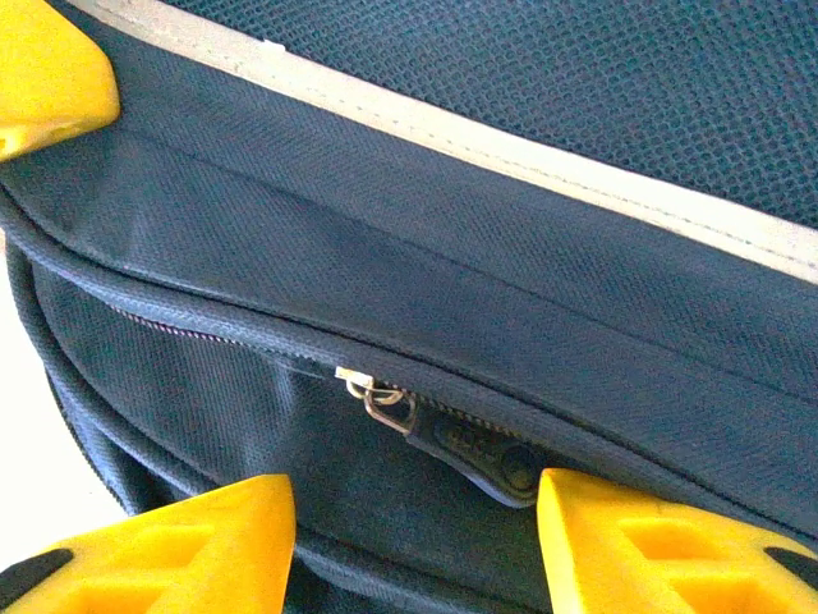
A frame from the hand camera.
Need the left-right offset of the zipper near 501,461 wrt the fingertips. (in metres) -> 0.015 m right
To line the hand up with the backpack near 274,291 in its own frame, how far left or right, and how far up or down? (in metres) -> 0.023 m left, 0.040 m up
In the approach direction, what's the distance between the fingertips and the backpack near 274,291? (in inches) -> 0.2 in
